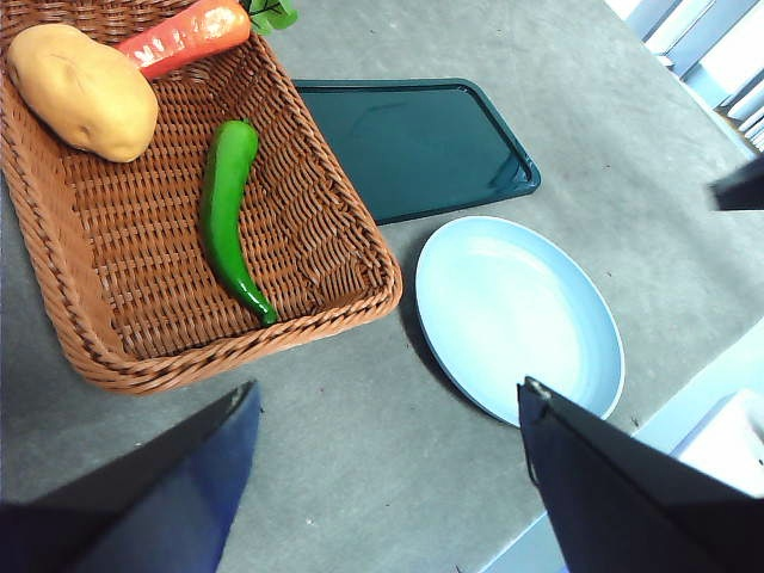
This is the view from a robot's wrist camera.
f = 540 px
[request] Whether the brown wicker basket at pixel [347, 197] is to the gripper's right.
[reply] Nope
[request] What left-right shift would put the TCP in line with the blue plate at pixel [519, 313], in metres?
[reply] 0.111 m to the right
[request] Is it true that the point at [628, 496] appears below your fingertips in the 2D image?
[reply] Yep
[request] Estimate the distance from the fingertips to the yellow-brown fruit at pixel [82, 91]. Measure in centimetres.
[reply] 29.7 cm
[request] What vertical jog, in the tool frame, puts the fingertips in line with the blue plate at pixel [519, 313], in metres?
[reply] 0.114 m down
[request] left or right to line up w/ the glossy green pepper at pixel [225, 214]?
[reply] Left
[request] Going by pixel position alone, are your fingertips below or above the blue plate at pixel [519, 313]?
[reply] Below
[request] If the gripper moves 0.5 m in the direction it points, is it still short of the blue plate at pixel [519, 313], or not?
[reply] Nope
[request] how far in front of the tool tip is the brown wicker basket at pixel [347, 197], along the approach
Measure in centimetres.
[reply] 25.6 cm
